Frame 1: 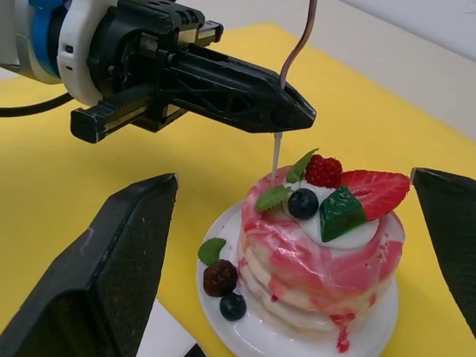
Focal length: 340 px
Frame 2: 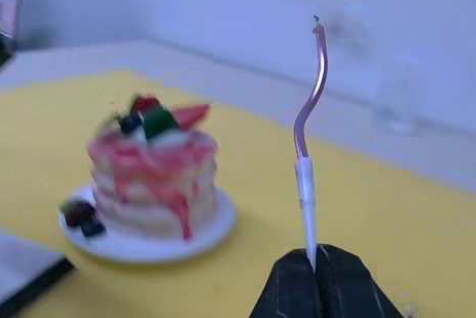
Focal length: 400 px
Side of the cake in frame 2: left.
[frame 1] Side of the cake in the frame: right.
